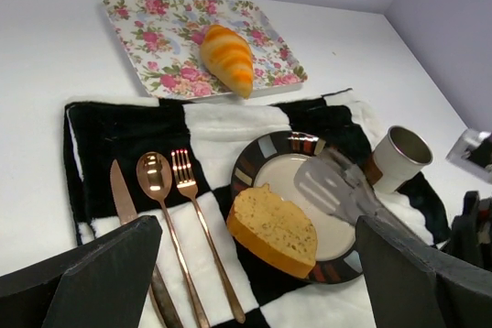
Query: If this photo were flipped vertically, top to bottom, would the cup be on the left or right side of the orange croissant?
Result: right
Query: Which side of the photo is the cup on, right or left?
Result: right
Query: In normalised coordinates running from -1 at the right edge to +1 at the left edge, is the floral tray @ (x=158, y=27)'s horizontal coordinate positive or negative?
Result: positive
